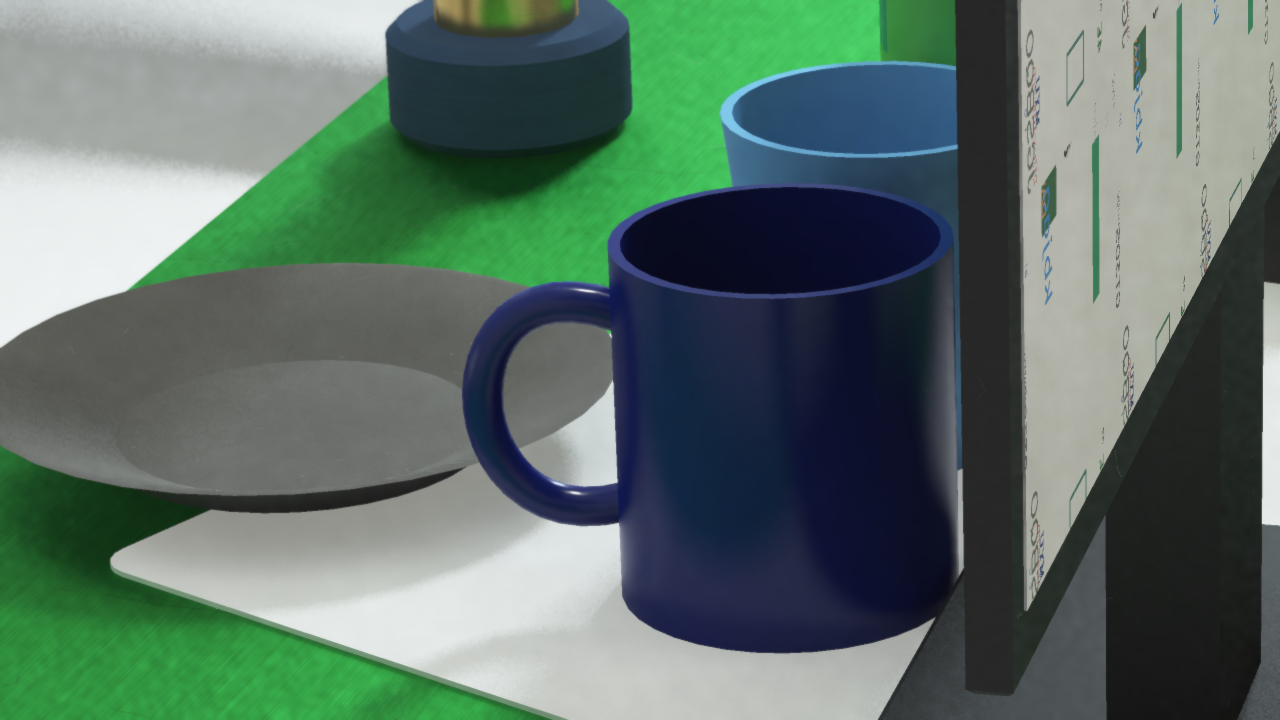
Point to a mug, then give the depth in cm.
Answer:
(761, 414), 116.0 cm

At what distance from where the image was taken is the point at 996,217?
79.0 cm

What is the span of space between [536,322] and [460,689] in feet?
0.298

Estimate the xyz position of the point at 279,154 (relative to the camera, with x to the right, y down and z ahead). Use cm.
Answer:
(-27.6, -15.7, 382.8)

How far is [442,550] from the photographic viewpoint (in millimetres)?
1247

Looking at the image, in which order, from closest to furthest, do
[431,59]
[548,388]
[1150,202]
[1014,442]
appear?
[1014,442]
[1150,202]
[548,388]
[431,59]

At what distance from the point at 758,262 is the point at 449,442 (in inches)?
4.63

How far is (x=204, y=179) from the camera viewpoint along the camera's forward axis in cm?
377.8

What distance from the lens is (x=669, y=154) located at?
153.7 cm

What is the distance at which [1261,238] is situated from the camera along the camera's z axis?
1102mm

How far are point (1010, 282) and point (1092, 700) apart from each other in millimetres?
345

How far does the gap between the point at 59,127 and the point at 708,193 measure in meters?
2.735

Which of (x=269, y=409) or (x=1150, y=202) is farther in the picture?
(x=269, y=409)

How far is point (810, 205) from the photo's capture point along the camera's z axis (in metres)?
1.224

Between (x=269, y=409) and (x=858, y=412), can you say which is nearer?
(x=858, y=412)

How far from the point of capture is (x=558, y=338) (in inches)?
52.79

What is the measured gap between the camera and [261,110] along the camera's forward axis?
12.904ft

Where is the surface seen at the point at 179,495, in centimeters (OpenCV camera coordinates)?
(-11.7, 3.4, 126.9)
